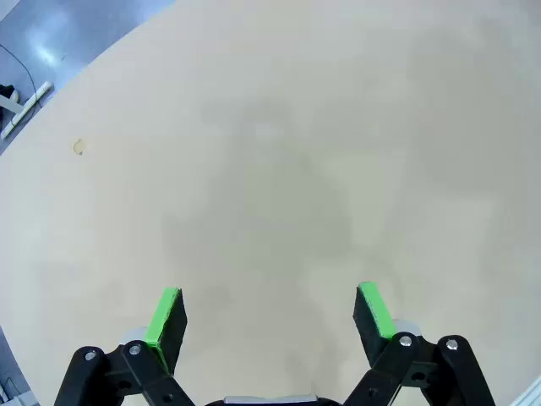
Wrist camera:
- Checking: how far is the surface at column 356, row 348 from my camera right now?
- Along the camera's viewing axis, the surface at column 356, row 348 is 23 cm out.
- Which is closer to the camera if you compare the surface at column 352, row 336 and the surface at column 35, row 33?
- Between the surface at column 352, row 336 and the surface at column 35, row 33, the one closer to the camera is the surface at column 352, row 336.
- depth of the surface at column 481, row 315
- From the viewpoint of this photo, the surface at column 481, row 315 is 22 cm away.
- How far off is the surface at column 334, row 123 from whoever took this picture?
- The camera sees the surface at column 334, row 123 at a depth of 26 cm.
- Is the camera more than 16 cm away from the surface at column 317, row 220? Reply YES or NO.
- YES
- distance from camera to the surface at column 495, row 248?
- Along the camera's viewing axis, the surface at column 495, row 248 is 23 cm out.
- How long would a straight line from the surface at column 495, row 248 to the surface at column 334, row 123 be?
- distance from the surface at column 495, row 248 to the surface at column 334, row 123 is roughly 19 cm
